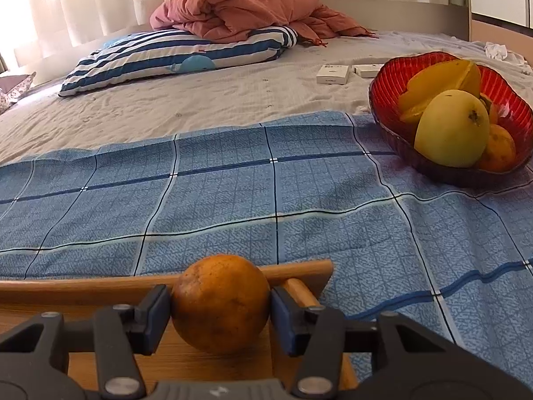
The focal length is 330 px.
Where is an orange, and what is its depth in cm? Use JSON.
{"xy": [220, 304], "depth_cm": 12.2}
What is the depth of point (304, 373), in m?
0.06
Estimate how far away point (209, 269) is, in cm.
13.0
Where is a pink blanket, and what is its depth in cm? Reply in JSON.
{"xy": [215, 12], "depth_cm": 75.7}
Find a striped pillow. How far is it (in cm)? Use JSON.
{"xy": [146, 54], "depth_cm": 81.2}
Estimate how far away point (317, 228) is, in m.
0.24
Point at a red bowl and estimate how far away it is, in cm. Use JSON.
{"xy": [390, 82], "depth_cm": 34.5}
